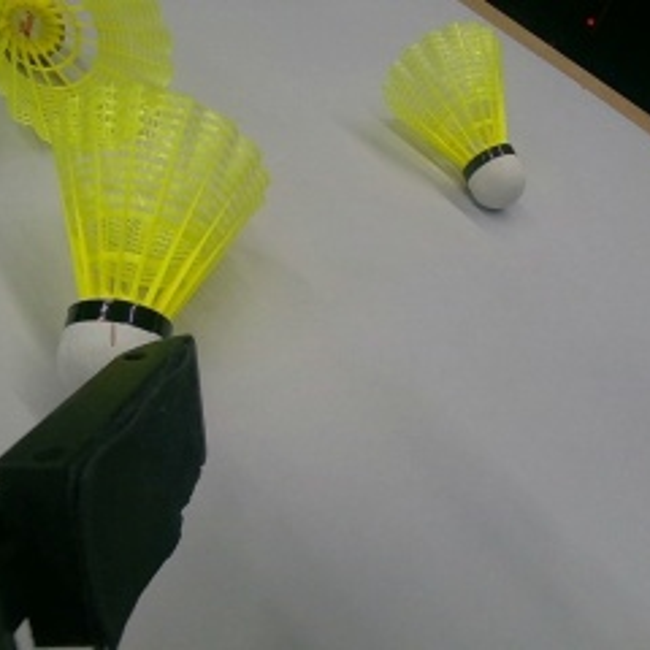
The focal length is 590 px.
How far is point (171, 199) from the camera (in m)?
0.160
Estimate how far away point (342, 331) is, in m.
0.206
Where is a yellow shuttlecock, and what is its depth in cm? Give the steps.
Pixel: (442, 88)
Endpoints: (408, 128), (503, 110)
Size in the image = √((503 - 408)² + (128 - 110)²) = 97 px
Real size ≈ 4.8 cm
Distance from the camera = focal length · real size / size in the image = 590 · 4.8 / 97 = 29.2 cm
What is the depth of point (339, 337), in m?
0.204
